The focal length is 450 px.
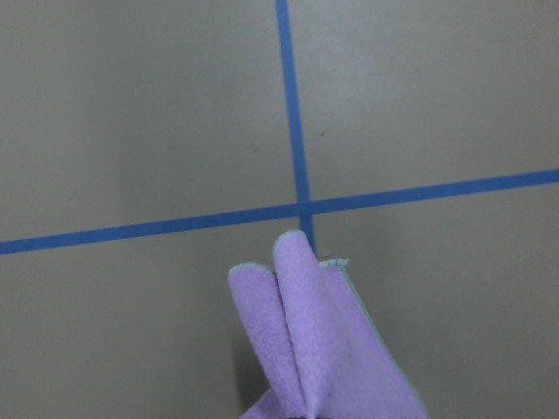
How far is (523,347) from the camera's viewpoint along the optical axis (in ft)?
1.052

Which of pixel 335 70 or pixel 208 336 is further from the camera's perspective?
pixel 335 70

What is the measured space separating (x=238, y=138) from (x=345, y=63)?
106mm

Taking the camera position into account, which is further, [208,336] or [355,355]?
[208,336]

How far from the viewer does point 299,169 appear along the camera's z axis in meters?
0.350

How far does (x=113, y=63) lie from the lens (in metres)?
0.373

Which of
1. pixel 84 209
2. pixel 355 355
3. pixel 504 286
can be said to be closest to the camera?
pixel 355 355

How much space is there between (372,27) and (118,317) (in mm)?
306

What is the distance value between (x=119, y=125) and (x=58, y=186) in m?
0.070

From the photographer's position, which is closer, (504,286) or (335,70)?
(504,286)

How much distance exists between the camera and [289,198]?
34.7 cm

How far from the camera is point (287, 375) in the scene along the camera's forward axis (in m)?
0.193

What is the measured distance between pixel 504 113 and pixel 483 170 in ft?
0.160

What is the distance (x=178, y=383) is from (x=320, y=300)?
0.173m

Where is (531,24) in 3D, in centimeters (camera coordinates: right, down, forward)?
(20.1, -14.8, 35.6)

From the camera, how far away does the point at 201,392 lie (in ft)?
1.082

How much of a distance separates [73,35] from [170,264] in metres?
0.216

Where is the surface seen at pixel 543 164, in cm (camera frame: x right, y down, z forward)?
(19.8, -3.4, 33.9)

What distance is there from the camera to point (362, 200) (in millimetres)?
343

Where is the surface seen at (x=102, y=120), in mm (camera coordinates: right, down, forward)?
(-146, -74, 366)

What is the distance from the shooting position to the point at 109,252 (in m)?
0.350

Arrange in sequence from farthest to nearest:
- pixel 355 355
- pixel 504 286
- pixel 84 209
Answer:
pixel 84 209 → pixel 504 286 → pixel 355 355

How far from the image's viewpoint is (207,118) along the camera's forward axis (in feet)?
1.183
